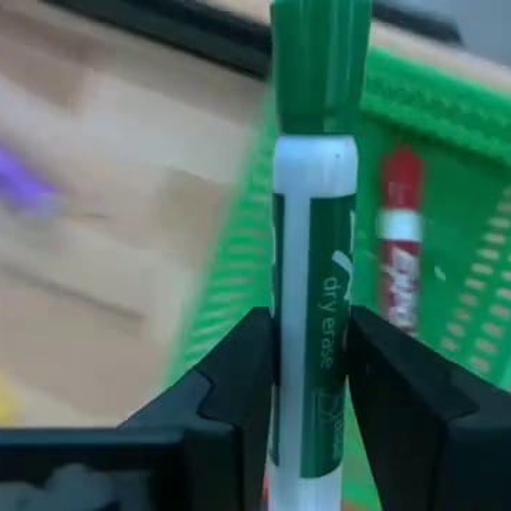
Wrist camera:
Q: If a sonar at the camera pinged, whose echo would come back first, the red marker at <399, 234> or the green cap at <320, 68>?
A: The green cap.
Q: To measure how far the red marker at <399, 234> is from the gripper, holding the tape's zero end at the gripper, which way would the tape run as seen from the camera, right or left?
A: Right.
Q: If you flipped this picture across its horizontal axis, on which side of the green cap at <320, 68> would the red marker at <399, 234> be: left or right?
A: Right.
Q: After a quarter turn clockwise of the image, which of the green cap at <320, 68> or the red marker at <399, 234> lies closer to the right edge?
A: The green cap.
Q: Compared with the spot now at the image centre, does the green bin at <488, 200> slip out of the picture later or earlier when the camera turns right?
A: Later.
